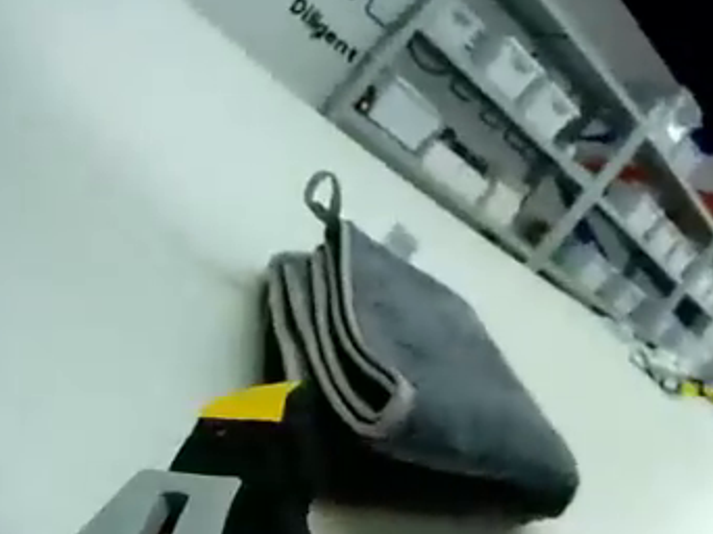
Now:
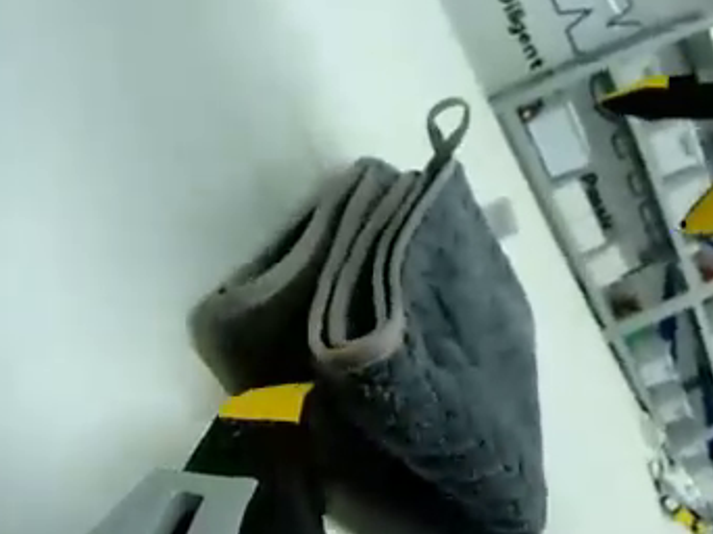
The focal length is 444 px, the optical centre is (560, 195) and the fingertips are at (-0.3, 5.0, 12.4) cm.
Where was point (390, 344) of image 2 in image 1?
[408, 399]
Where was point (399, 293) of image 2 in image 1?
[381, 358]
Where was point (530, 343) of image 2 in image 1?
[480, 326]
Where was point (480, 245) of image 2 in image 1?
[400, 276]
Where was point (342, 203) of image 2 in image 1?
[285, 307]
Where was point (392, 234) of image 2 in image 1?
[339, 313]
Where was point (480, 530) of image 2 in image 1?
[531, 492]
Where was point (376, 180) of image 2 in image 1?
[297, 275]
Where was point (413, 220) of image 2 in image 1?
[346, 293]
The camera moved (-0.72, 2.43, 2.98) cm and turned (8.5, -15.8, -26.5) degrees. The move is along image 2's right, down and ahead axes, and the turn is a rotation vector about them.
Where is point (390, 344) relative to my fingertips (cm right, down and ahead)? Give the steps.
In image 1: (408, 399)
Lens distortion: too large to triangulate
Depth by eye ≈ 11.2 cm
Right of the camera ≈ -4.7 cm
Down from the camera ≈ 4.1 cm
Offset = (right, down, depth) − fingertips = (-4.7, 4.1, 11.2) − (-0.3, 5.0, 12.4) = (-4.4, -0.9, -1.2) cm
Between the fingers? maybe
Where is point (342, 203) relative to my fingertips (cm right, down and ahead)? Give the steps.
In image 1: (285, 307)
Lens distortion: too large to triangulate
Depth by eye ≈ 19.4 cm
Right of the camera ≈ -10.4 cm
Down from the camera ≈ 0.4 cm
Offset = (right, down, depth) − fingertips = (-10.4, 0.4, 19.4) − (-0.3, 5.0, 12.4) = (-10.1, -4.6, 7.0) cm
Between the fingers? no
